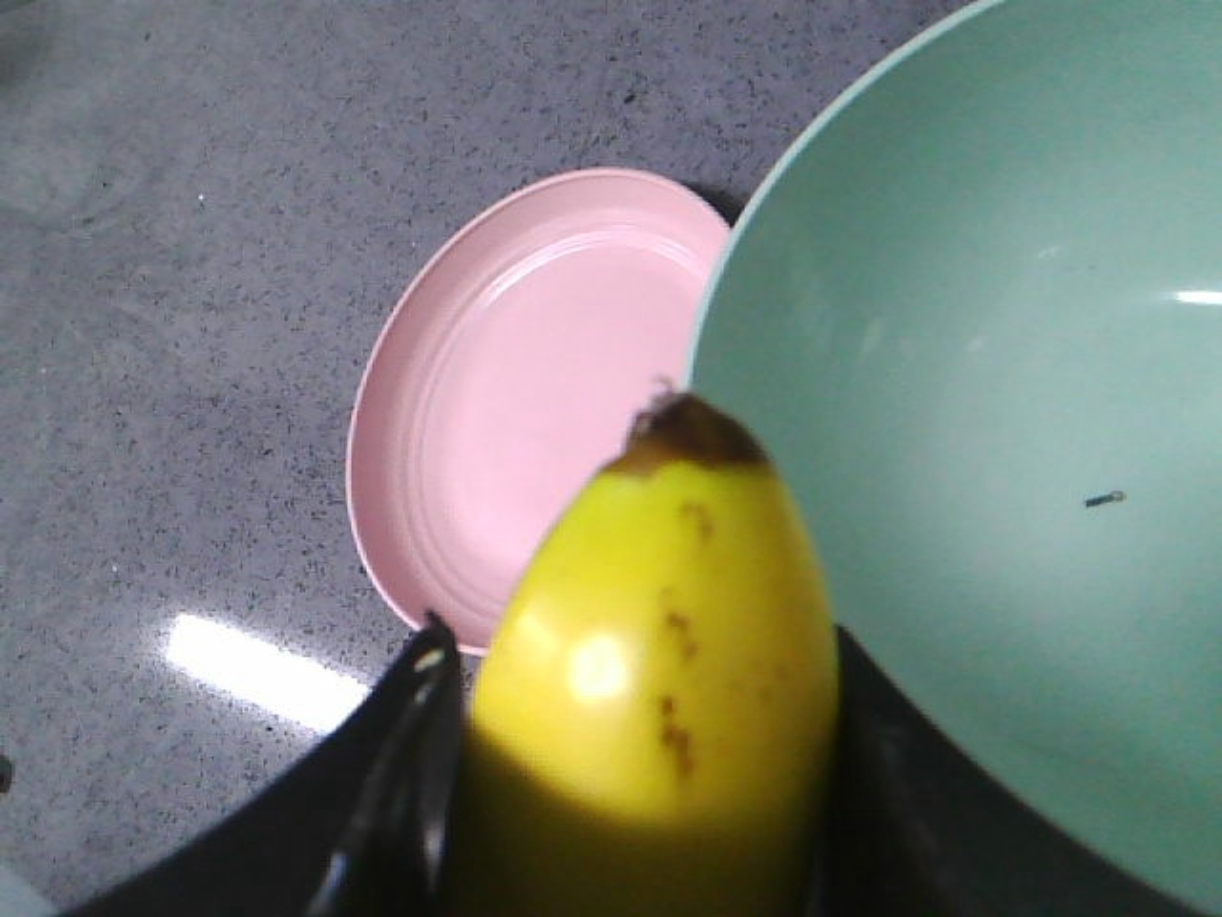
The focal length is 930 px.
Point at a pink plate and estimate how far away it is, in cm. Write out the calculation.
Position in the image: (520, 354)
Edge pixels: (371, 574), (658, 176)
Span in pixels = √((658 - 371)² + (574 - 176)²) = 491 px
Actual span ≈ 19.5 cm
Depth = focal length · actual span / span in pixels = 930 · 19.5 / 491 = 36.9 cm
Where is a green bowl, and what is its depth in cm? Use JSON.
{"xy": [961, 325], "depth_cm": 27.8}
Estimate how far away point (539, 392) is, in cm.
39.2
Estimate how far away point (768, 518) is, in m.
0.096
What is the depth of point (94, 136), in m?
0.736
